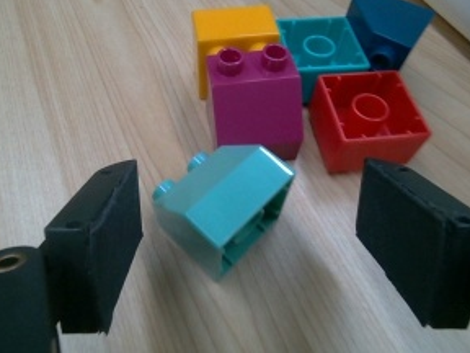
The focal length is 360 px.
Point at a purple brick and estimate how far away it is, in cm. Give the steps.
Location: (255, 84)
Endpoints: (208, 102), (301, 102)
Size in the image = 301 - 208 = 93 px
Real size ≈ 3.3 cm
Distance from the camera = focal length × real size / size in the image = 360 × 3.3 / 93 = 12.8 cm
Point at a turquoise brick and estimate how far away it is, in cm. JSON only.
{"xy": [219, 208], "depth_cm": 9.3}
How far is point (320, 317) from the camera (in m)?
0.108
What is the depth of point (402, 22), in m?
0.138
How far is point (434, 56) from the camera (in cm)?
17.5
